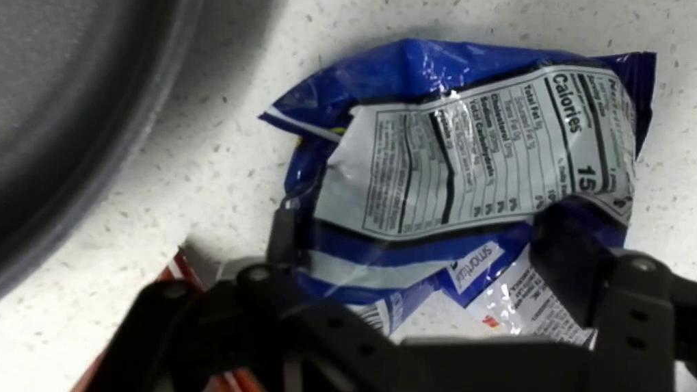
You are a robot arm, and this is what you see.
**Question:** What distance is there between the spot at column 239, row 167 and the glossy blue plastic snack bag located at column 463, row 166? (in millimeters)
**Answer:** 81 mm.

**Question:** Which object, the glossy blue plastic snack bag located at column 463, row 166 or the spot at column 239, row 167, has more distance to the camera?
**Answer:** The spot at column 239, row 167.

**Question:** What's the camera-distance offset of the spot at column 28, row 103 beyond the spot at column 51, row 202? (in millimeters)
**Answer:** 32 mm.

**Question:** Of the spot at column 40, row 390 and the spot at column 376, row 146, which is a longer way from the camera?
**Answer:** The spot at column 40, row 390.

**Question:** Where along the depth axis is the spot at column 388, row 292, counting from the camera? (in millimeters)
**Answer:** 152 mm.

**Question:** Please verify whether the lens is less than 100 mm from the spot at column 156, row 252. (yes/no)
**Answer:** No.

